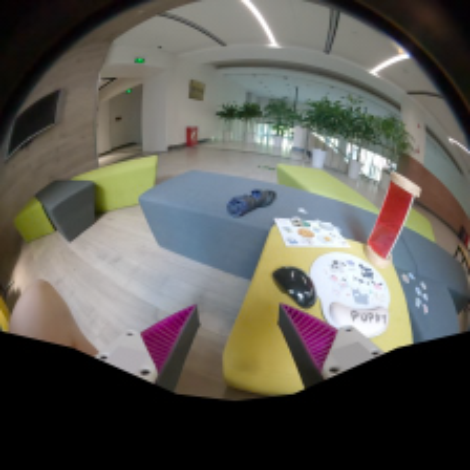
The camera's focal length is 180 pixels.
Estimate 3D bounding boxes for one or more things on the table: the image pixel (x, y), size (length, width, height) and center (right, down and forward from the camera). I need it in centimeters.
1. black computer mouse: [292, 282], [9.9, 5.3, 2.4], [11.8, 10.1, 33.6] cm

